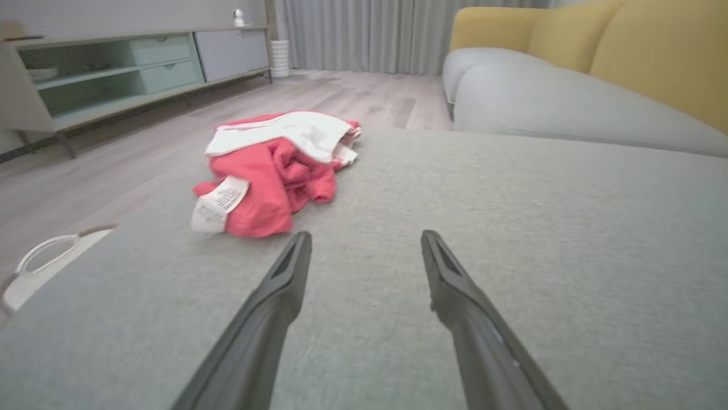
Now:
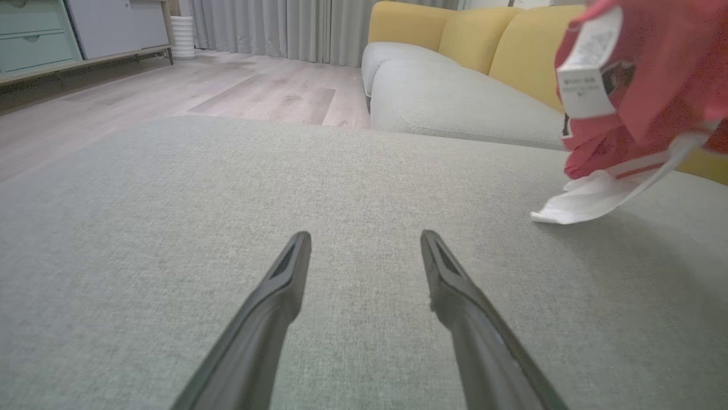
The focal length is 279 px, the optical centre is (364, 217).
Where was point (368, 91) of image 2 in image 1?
[451, 98]
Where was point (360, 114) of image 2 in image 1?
[442, 121]
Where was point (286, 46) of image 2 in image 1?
[368, 61]
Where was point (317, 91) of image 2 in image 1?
[398, 101]
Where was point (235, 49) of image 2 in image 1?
[323, 66]
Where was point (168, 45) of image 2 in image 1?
[268, 67]
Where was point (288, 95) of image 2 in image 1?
[371, 106]
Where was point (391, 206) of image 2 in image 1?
[508, 197]
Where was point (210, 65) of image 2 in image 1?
[302, 82]
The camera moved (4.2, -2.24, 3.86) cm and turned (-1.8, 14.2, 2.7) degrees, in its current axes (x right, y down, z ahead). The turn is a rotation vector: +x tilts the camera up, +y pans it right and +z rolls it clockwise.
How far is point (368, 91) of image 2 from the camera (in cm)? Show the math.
Match in image 1: (451, 98)
Lens distortion: small
Corrected for the turn = (451, 98) rotated by (1.8, -14.2, -2.7) degrees = (374, 90)
Shift in x = 374 - 368 = 6 px, too small to triangulate
Depth ≈ 173.4 cm
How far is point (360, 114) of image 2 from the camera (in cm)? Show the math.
Match in image 1: (442, 121)
Lens distortion: small
Corrected for the turn = (442, 121) rotated by (1.8, -14.2, -2.7) degrees = (367, 113)
Shift in x = 367 - 360 = 7 px, too small to triangulate
Depth ≈ 176.3 cm
